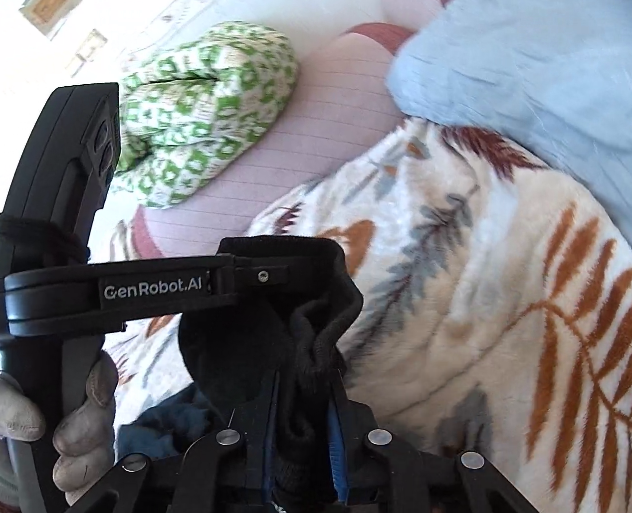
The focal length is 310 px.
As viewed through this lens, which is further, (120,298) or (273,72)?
(273,72)

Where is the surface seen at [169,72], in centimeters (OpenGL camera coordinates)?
(-23.6, 32.2, -40.8)

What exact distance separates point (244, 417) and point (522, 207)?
181 mm

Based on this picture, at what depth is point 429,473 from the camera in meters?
0.06

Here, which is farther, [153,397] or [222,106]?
[222,106]

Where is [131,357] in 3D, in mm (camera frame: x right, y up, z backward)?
(-358, -186, -493)

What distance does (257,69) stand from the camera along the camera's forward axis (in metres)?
0.39

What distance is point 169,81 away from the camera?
425 mm

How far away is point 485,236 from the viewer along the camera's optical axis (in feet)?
0.69

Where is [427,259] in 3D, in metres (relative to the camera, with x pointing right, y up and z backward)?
(0.088, -0.001, -0.232)

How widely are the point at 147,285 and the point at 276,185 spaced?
503 millimetres

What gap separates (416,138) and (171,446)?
0.46 meters

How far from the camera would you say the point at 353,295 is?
0.406 feet

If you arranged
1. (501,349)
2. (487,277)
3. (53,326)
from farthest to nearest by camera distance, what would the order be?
(487,277), (501,349), (53,326)

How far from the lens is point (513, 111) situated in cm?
19.0

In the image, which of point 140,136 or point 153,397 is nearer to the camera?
point 153,397

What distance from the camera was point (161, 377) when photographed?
371 mm

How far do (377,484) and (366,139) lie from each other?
21.19 inches

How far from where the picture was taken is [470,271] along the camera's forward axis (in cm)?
19.8

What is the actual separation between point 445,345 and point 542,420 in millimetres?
86

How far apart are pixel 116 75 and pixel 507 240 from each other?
0.99m

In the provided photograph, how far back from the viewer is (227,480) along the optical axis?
0.185 ft

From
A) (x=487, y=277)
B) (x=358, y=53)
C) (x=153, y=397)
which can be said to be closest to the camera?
(x=487, y=277)
